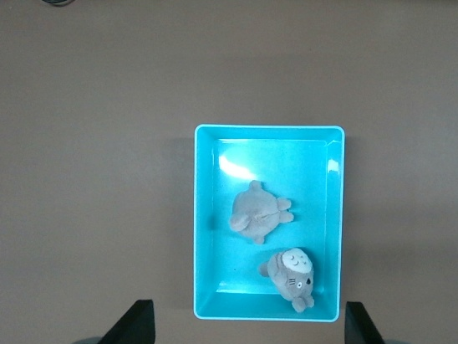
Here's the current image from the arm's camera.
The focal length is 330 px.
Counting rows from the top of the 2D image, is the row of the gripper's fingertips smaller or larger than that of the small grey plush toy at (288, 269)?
larger
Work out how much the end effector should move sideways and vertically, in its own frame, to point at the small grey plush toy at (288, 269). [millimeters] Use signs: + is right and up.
[42, -96]
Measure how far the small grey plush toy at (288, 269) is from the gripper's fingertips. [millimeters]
406
